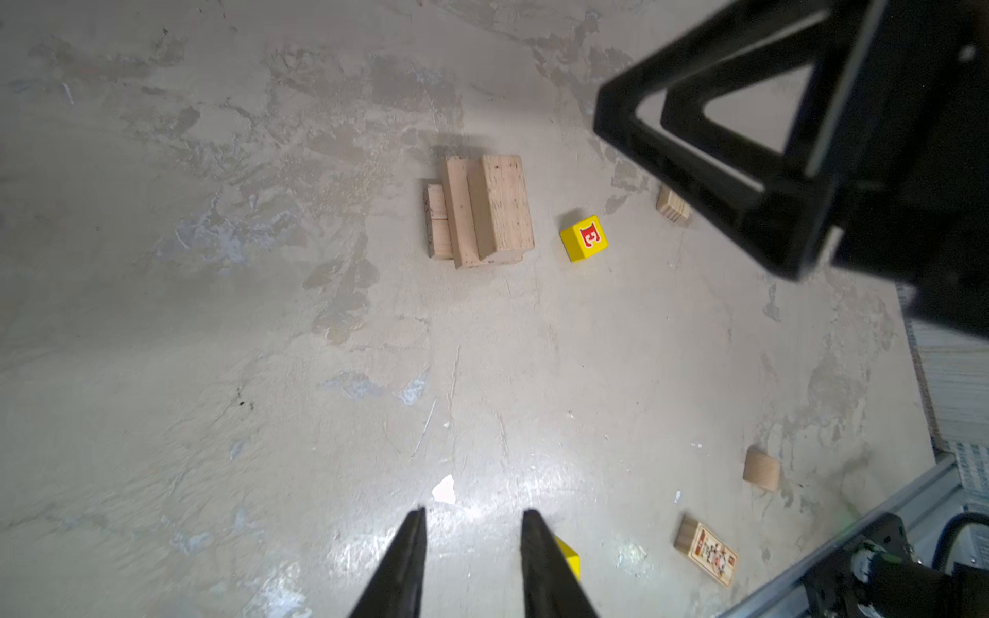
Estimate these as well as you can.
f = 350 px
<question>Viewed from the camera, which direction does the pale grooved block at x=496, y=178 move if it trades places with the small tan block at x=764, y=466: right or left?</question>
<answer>right</answer>
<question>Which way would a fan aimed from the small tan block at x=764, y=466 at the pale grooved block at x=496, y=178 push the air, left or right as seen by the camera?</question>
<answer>left</answer>
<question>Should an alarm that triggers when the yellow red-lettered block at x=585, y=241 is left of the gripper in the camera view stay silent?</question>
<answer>yes</answer>
